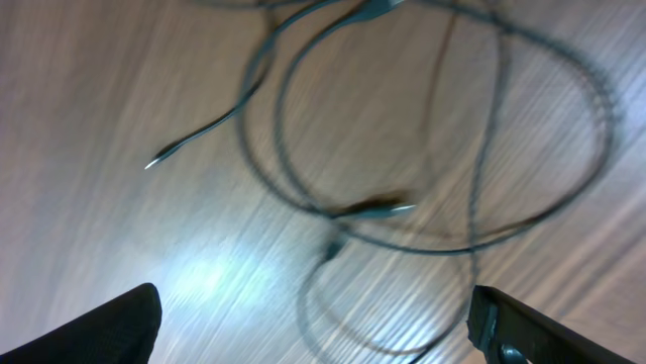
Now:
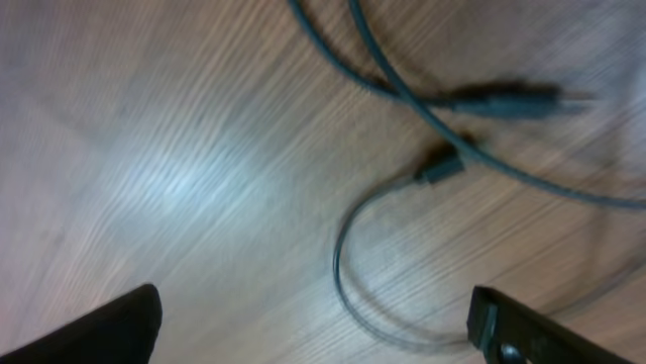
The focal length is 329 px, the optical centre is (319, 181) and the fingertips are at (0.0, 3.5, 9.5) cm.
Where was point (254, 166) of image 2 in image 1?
[256, 260]
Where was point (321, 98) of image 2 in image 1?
[284, 221]
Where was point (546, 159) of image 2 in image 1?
[406, 237]
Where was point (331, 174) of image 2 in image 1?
[298, 259]
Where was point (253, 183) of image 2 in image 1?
[257, 271]
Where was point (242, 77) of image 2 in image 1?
[243, 214]
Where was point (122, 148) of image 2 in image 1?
[179, 261]
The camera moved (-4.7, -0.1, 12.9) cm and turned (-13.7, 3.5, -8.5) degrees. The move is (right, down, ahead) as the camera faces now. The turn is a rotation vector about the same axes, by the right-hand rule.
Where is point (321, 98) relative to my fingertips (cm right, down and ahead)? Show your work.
In image 1: (284, 221)
Lens distortion: small
With the camera's turn undone = (284, 221) rotated by (13.7, -3.5, 8.5) degrees = (264, 135)
Shift in x = 264 - 321 = -57 px
Pixels from centre = 264 - 319 = -55 px
Depth = (focal length * move right - pixels from centre * move ahead) / shift = (329 * (-4.7) - (-55) * 12.9) / (-57) = (-1546.3 - (-709.5)) / (-57) = -836.8 / (-57) = 14.7 cm
Right of the camera = (x - centre x) * depth / focal length = (321 - 319) * 14.7 / 329 = 0.1 cm
Down from the camera = (y - centre y) * depth / focal length = (98 - 181) * 14.7 / 329 = -3.7 cm
Offset = (right, down, depth) - fingertips = (0.1, -3.7, 14.7) - (0.0, 3.5, 9.5) = (0.1, -7.2, 5.2) cm
Is that point where the fingertips would close? no
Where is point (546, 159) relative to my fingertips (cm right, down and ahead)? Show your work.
In image 1: (406, 237)
Lens distortion: small
With the camera's turn undone = (406, 237) rotated by (13.7, -3.5, 8.5) degrees = (380, 168)
Shift in x = 380 - 546 = -166 px
Pixels from centre = 380 - 319 = 61 px
Depth = (focal length * move right - pixels from centre * move ahead) / shift = (329 * (-4.7) - 61 * 12.9) / (-166) = (-1546.3 - 786.9) / (-166) = -2333.2 / (-166) = 14.1 cm
Right of the camera ≈ 9.9 cm
Down from the camera ≈ -0.9 cm
Offset = (right, down, depth) - fingertips = (9.9, -0.9, 14.1) - (0.0, 3.5, 9.5) = (9.9, -4.4, 4.6) cm
Is that point where the fingertips would close? no
